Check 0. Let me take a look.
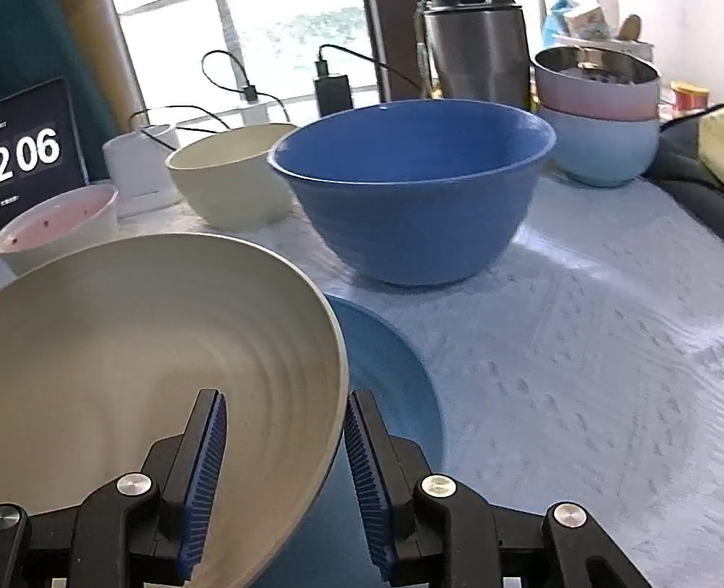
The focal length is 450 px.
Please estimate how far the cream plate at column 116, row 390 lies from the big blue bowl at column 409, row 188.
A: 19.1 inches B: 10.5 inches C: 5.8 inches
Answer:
C: 5.8 inches
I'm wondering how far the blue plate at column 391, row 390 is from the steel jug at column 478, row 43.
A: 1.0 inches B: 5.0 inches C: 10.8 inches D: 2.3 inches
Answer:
C: 10.8 inches
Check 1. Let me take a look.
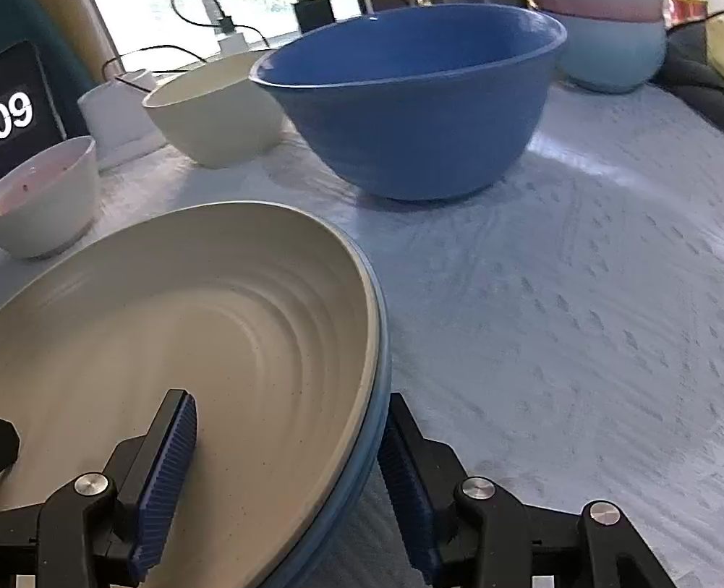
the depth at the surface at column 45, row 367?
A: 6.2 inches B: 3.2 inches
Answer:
A: 6.2 inches
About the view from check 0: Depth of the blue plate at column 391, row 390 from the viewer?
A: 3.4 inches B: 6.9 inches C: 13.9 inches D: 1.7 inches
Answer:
B: 6.9 inches
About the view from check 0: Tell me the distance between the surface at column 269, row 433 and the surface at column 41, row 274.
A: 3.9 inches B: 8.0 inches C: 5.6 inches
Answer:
C: 5.6 inches
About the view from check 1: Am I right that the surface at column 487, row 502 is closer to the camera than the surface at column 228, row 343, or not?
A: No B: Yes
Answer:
B: Yes
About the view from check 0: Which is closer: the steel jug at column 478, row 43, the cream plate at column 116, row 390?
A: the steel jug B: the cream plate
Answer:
B: the cream plate
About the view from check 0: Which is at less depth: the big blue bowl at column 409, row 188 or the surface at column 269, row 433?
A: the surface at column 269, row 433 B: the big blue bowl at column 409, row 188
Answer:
A: the surface at column 269, row 433
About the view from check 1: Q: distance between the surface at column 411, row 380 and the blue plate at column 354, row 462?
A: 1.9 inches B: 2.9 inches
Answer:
B: 2.9 inches
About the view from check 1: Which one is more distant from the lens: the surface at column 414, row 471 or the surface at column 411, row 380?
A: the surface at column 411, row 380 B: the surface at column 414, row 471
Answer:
A: the surface at column 411, row 380
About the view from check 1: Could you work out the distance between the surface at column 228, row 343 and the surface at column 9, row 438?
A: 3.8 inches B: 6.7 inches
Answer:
A: 3.8 inches
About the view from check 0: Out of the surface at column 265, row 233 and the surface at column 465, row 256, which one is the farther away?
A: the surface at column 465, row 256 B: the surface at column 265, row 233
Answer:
B: the surface at column 265, row 233
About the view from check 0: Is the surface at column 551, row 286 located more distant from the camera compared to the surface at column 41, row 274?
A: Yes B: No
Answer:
A: Yes
